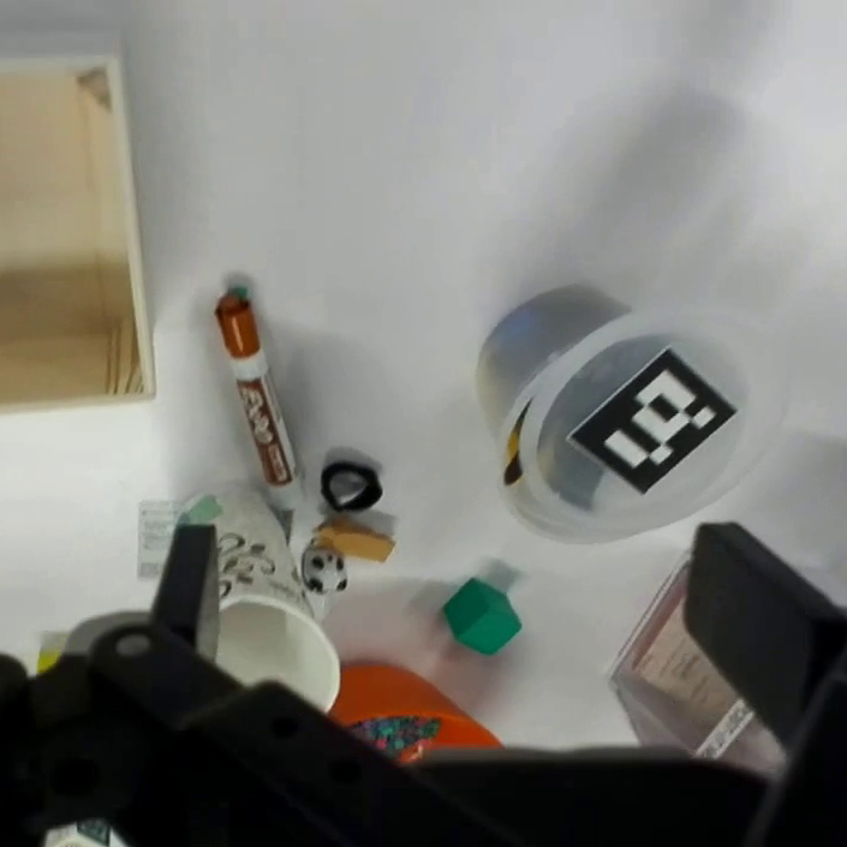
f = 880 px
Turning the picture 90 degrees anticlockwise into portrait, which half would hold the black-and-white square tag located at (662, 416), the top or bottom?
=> Top
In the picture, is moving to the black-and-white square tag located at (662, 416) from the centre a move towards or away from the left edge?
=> Away from
